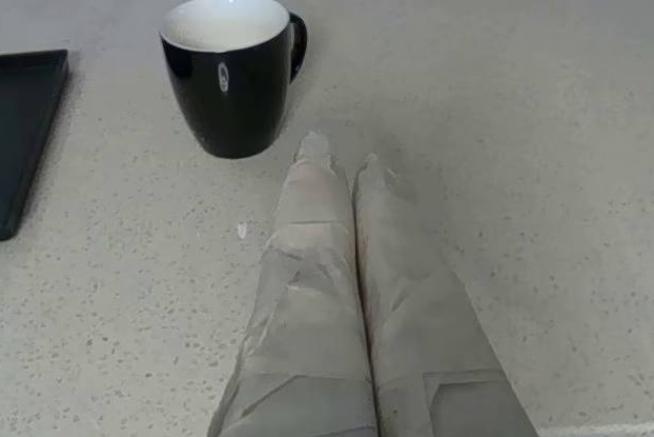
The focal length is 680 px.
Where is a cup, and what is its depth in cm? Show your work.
Position in the image: (232, 72)
Edge pixels: (168, 75), (294, 75)
Apparent span = 294 - 168 = 126 px
Physical span ≈ 8.8 cm
Distance = focal length * physical span / apparent span = 680 * 8.8 / 126 = 47.5 cm
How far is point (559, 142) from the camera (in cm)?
50.7
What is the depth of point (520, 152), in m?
0.50
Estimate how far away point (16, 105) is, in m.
0.57
